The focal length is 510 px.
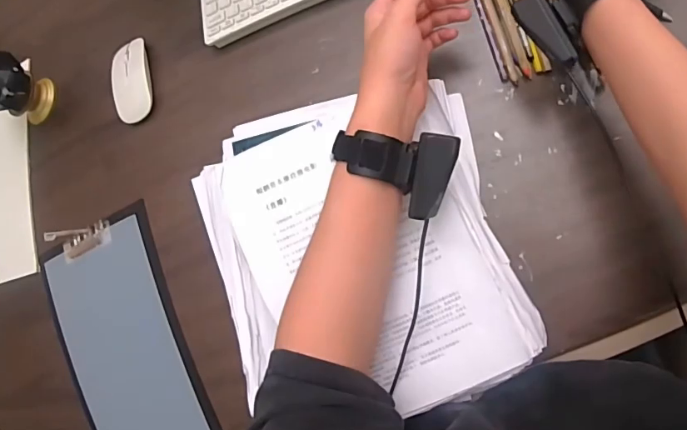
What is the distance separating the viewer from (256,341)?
0.52m

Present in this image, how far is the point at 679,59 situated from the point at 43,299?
813mm

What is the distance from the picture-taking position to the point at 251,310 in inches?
20.70

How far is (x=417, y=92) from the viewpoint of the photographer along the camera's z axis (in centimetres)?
41.3

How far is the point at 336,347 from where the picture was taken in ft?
1.28

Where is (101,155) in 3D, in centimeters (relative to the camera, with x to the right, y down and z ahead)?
(-33.3, -7.1, 63.4)

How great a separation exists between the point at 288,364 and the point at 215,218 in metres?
0.23

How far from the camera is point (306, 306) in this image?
0.40 metres

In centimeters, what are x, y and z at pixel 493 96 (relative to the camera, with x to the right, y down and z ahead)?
(15.2, -12.2, 49.8)

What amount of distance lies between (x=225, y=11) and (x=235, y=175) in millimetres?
209

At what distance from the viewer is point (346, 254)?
1.305ft

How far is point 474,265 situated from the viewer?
0.46 metres

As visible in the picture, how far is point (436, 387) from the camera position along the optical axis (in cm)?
45.4

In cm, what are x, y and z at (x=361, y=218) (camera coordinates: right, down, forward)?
(1.4, 0.3, 39.9)

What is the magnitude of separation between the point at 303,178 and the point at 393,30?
18.3 cm

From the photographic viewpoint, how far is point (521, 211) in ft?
1.59
